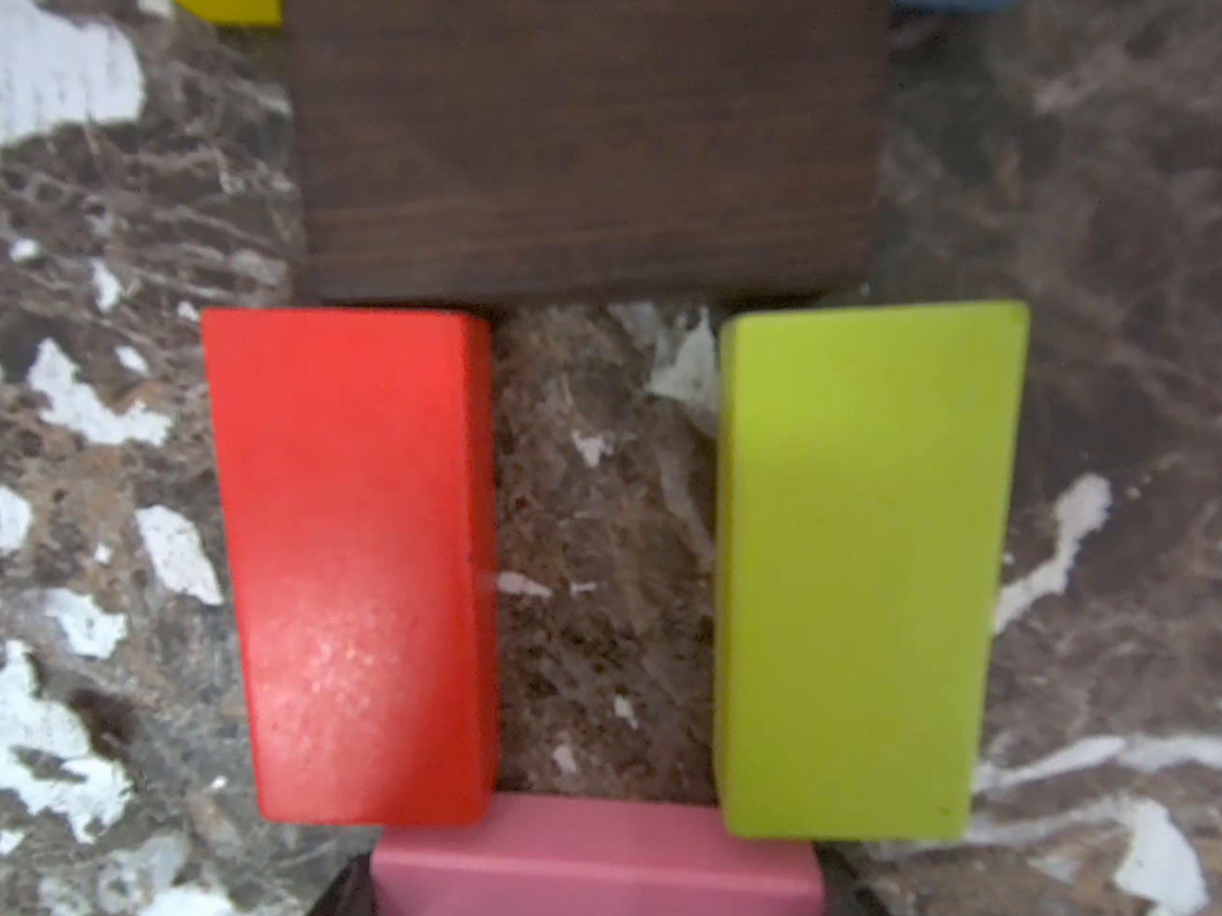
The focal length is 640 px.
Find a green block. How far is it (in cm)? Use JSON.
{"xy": [861, 565], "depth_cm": 7.2}
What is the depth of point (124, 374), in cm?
8.7
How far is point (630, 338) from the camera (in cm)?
8.2
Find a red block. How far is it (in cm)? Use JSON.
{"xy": [355, 565], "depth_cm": 7.5}
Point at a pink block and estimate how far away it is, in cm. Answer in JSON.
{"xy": [593, 902], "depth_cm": 8.3}
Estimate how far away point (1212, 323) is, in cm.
7.8
